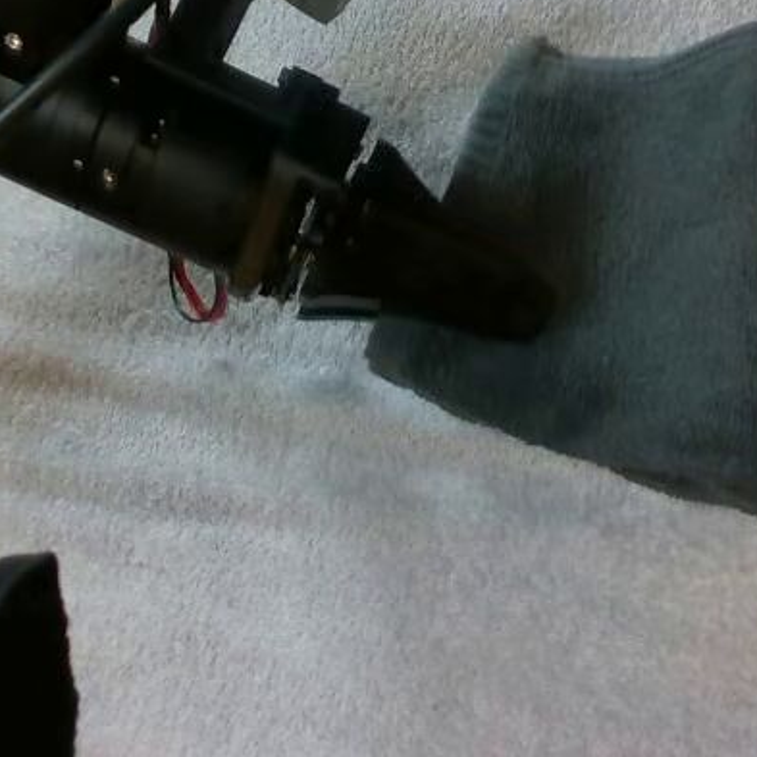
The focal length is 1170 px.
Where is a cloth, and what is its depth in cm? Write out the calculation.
Position in the image: (671, 187)
Opposite edges: (572, 454), (671, 56)
Apparent span = sqrt((671 - 572)^2 + (454 - 56)^2) = 410 px
Real span ≈ 13.8 cm
Depth = focal length * real span / apparent span = 1170 * 13.8 / 410 = 39.4 cm
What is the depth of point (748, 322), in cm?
34.3
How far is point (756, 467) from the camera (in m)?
0.332
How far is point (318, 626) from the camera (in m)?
0.399
